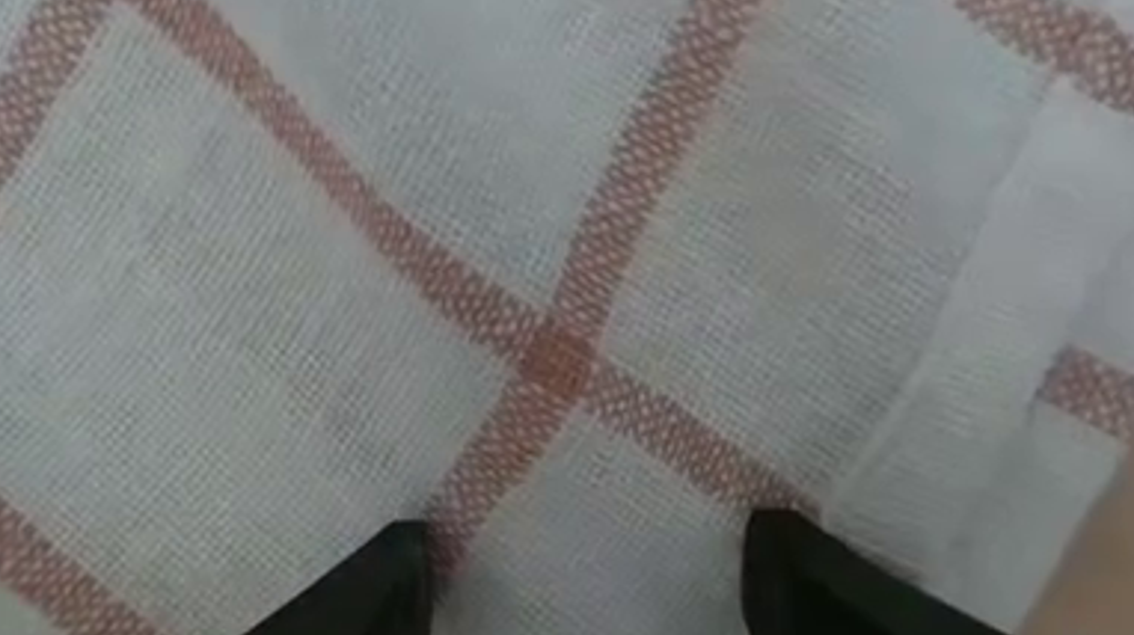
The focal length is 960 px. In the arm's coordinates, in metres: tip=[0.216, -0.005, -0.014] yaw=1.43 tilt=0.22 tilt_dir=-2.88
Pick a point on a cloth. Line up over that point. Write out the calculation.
Cloth: pixel (191, 221)
Spot straight below the gripper: (603, 570)
Error right in the image ≈ -0.047 m
Error up in the image ≈ 0.039 m
Image right, in the arm's axes = (cos(yaw), sin(yaw)) = (cos(1.43), sin(1.43)) = (0.140, 0.990)
Image up, in the arm's axes = (-sin(yaw), cos(yaw)) = (-0.990, 0.140)
Move = error right × image right + error up × image up = -0.047 × (0.140, 0.990) + 0.039 × (-0.990, 0.140) = (-0.045, -0.041) m
Target = tip + move = (0.216, -0.005) + (-0.045, -0.041) = (0.171, -0.046) m
Distance to move = √((-0.045)² + (-0.041)²) = 0.061 m
Already lined up (within 0.02 m)? 0.061 ≥ 0.02, so no
